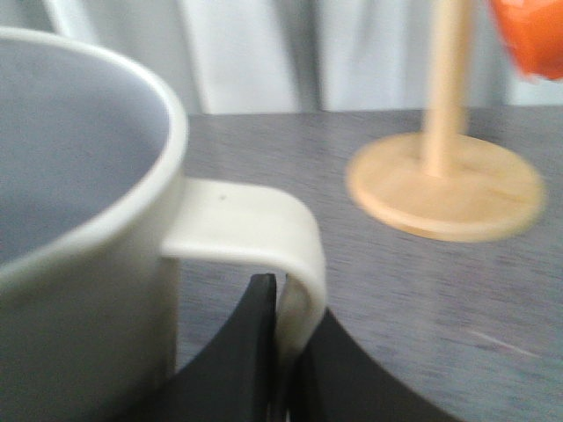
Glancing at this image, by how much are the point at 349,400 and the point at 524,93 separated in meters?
0.452

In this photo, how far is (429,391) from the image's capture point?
0.197 metres

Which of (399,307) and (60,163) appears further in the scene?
(399,307)

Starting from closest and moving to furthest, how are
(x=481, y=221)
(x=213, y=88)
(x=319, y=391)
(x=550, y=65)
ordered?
(x=319, y=391) < (x=550, y=65) < (x=481, y=221) < (x=213, y=88)

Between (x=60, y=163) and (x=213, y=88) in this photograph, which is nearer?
(x=60, y=163)

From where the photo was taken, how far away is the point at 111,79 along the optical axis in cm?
9.4

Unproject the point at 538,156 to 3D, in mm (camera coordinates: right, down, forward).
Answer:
(210, -36, 353)

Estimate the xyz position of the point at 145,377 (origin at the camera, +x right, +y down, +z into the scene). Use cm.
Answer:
(-2.6, 3.4, 8.5)

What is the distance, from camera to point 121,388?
7.9 cm

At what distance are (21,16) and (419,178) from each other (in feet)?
1.480

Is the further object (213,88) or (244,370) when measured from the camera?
(213,88)

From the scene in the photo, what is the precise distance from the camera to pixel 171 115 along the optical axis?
77 millimetres

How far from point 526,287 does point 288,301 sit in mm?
213

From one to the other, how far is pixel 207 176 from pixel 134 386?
0.972ft

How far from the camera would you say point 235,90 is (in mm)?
476

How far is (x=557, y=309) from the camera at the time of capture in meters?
0.229

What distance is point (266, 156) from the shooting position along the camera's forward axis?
39.2 cm

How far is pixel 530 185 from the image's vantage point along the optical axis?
301 millimetres

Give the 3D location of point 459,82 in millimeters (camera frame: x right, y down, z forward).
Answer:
(117, -77, 283)

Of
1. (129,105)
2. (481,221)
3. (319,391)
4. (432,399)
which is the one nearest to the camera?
(319,391)

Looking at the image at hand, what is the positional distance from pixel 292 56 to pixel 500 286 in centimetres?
30.9

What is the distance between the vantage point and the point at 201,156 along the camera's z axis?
1.316 feet

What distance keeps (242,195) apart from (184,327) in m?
0.183
